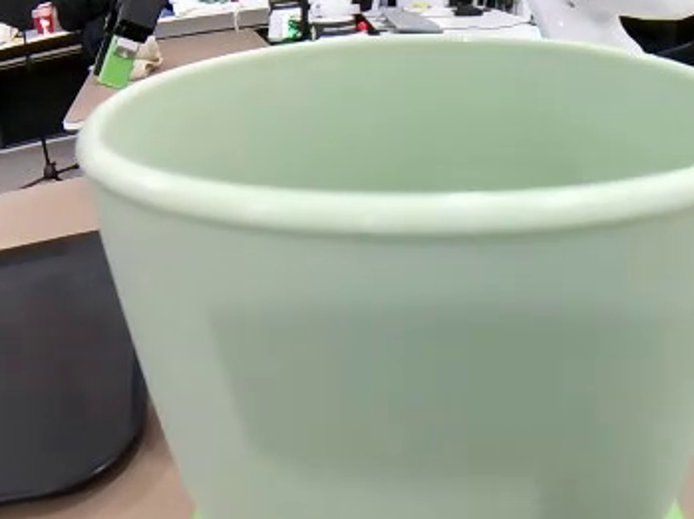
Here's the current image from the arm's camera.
Determine the distance from the point at 356,490 to the point at 211,106. Use inches.
=> 2.6 inches.
Determine the distance from the point at 343,396 to the point at 193,90. Use inches.
=> 2.4 inches.
Determine the distance from the point at 366,390 to the point at 259,396. Use inches.
=> 0.4 inches.
How far back from the lens is the point at 193,90? Use inches.
=> 4.2 inches.
If I'm looking through this camera, how far away is the point at 78,480? Use inches.
=> 13.6 inches.
Depth to the point at 343,396, please. Use inches.
=> 2.5 inches.
Between the point at 211,106 and the point at 259,396, what's closest to the camera?
=> The point at 259,396.
